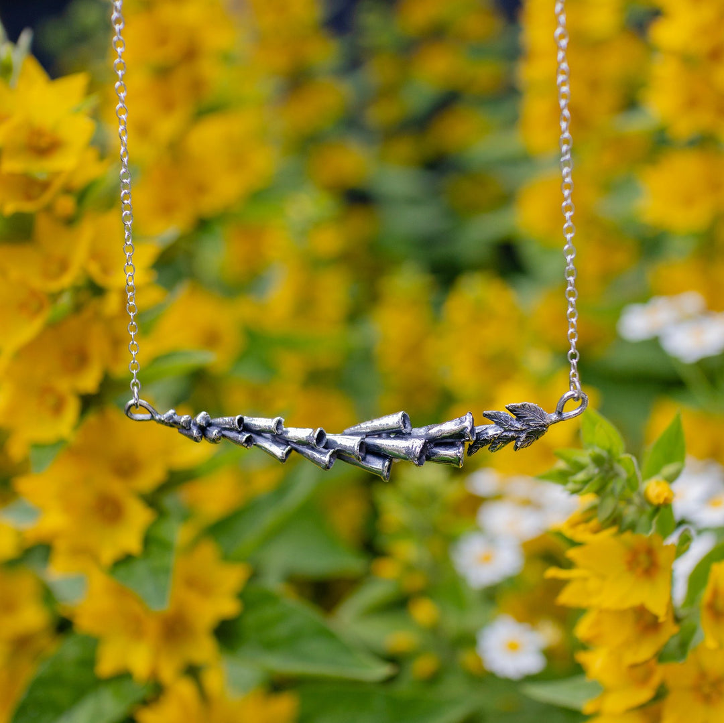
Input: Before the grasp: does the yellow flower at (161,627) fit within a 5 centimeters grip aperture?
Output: Yes.
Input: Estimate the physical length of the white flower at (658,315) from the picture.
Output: About 2.0 centimeters.
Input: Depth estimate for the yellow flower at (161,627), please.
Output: Its depth is about 20.4 centimeters.
